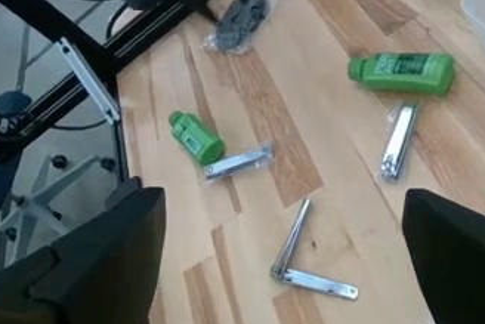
The left/right gap between the gripper fingers and the green cap at column 355, row 64 measures 0.11 m right.
The sideways correction needed to align the end effector with the small green bottle at column 201, row 142 is 0.05 m left.
Looking through the camera, the small green bottle at column 201, row 142 is about 0.55 m away.
